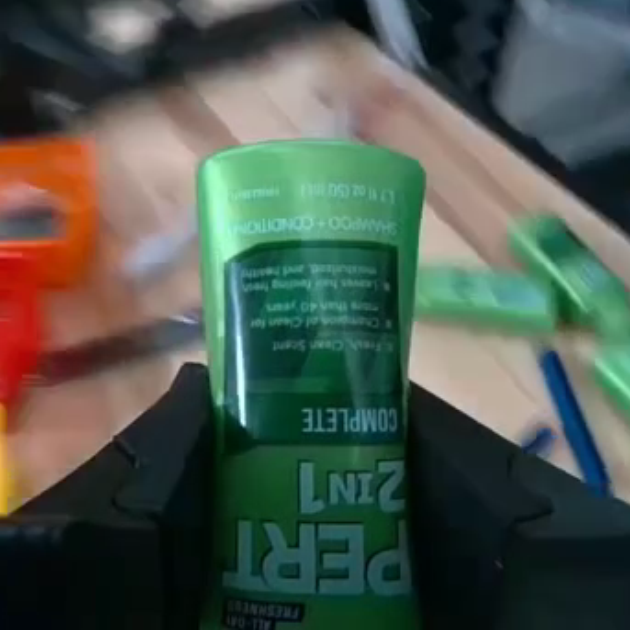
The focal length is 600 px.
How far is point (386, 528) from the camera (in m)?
0.079
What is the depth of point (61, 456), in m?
0.357
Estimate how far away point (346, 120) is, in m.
0.531
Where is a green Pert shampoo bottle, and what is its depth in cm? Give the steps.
Pixel: (309, 337)
Endpoints: (210, 384), (406, 384)
Size in the image = 406 - 210 = 196 px
Real size ≈ 2.9 cm
Distance = focal length · real size / size in the image = 600 · 2.9 / 196 = 8.9 cm
